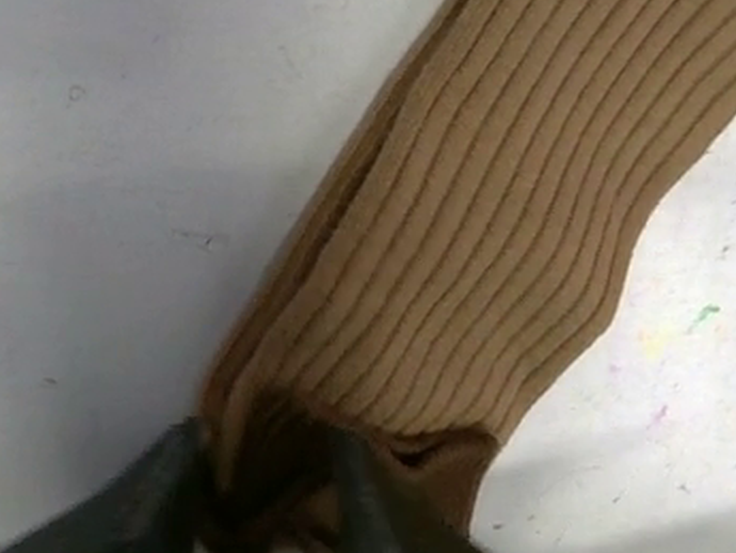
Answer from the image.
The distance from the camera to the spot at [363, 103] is 14.8 centimeters.
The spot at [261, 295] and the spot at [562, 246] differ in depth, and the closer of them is the spot at [261, 295].
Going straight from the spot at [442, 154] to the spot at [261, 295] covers 4.2 centimeters.
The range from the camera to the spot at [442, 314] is 16.8 centimeters.
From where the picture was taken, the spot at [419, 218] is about 15.8 centimeters away.
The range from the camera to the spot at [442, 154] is 15.6 centimeters.
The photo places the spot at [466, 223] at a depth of 16.3 centimeters.
